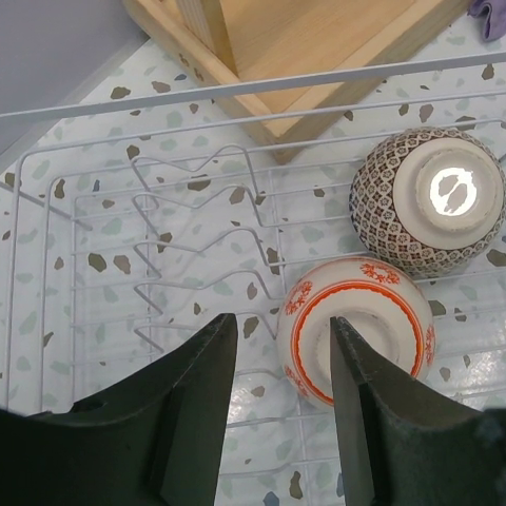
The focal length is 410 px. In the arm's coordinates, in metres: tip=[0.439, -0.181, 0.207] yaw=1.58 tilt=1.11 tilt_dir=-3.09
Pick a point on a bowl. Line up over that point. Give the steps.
Bowl: pixel (357, 289)
Spot straight below the gripper: (300, 343)
Offset right in the image ≈ 0.035 m
Offset up in the image ≈ 0.033 m
Image right, in the arm's axes = (cos(yaw), sin(yaw)) = (cos(1.58), sin(1.58)) = (-0.009, 1.000)
Image up, in the arm's axes = (-sin(yaw), cos(yaw)) = (-1.000, -0.009)
Move = offset right · image right + offset up · image up = 0.035 · (-0.009, 1.000) + 0.033 · (-1.000, -0.009) = (-0.033, 0.035) m
Target = tip + move = (0.439, -0.181) + (-0.033, 0.035) = (0.406, -0.146) m
Length of the move = √((-0.033)² + 0.035²) = 0.048 m
Lined up to begin with (within 0.02 m)? 0.048 ≥ 0.02, so no
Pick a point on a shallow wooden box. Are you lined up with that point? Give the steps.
Shallow wooden box: pixel (227, 41)
Spot straight below the gripper: (300, 343)
Offset right in the image ≈ -0.065 m
Offset up in the image ≈ 0.249 m
Image right, in the arm's axes = (cos(yaw), sin(yaw)) = (cos(1.58), sin(1.58)) = (-0.009, 1.000)
Image up, in the arm's axes = (-sin(yaw), cos(yaw)) = (-1.000, -0.009)
Move = offset right · image right + offset up · image up = -0.065 · (-0.009, 1.000) + 0.249 · (-1.000, -0.009) = (-0.248, -0.067) m
Target = tip + move = (0.439, -0.181) + (-0.248, -0.067) = (0.191, -0.248) m
Length of the move = √((-0.248)² + (-0.067)²) = 0.257 m
Lined up (within 0.02 m)? 0.257 ≥ 0.02, so no
